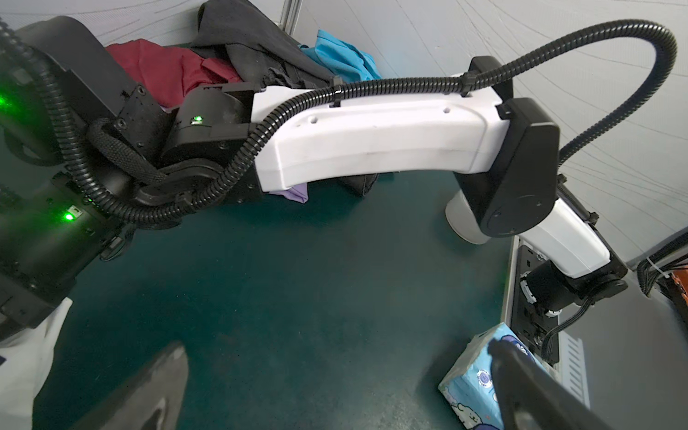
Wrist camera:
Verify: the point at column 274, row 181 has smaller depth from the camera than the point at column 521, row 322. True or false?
true
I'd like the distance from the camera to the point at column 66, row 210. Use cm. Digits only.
17.9
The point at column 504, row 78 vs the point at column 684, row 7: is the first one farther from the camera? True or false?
false
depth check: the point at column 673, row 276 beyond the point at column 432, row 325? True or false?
true
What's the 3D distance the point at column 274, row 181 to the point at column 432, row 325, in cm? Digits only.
32.6
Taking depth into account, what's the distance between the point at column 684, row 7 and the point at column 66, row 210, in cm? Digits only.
87.5
